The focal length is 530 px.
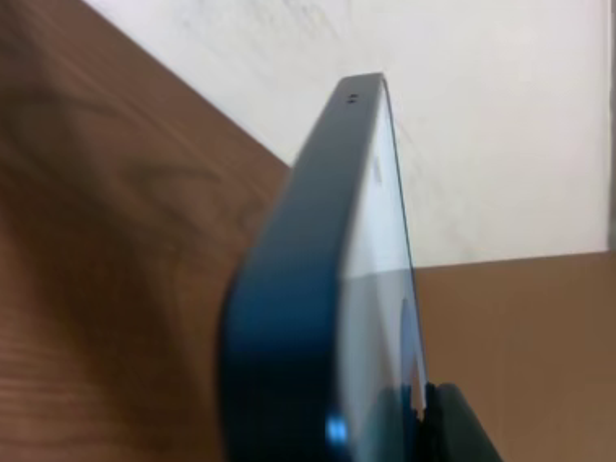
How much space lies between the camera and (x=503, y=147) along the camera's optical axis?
55.7 centimetres

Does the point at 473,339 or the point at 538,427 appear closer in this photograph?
the point at 538,427

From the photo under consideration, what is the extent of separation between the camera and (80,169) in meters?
0.389

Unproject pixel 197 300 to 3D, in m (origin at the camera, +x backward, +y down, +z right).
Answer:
(-0.483, 0.061, -0.095)

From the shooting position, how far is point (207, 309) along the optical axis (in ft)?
1.616

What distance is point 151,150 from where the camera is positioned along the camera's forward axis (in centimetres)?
44.8

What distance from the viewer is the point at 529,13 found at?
368mm

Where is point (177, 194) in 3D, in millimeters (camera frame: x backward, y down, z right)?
(-471, -31, -109)

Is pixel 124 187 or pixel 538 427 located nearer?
pixel 124 187

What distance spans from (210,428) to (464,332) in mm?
574

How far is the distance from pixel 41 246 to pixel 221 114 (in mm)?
230

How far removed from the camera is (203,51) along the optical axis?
44.7 cm

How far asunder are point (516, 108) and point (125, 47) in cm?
34.4

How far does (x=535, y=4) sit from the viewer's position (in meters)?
0.359

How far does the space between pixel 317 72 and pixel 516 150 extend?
246 mm

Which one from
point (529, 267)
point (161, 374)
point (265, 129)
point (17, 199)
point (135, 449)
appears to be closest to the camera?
point (17, 199)

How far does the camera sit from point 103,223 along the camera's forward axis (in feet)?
1.318
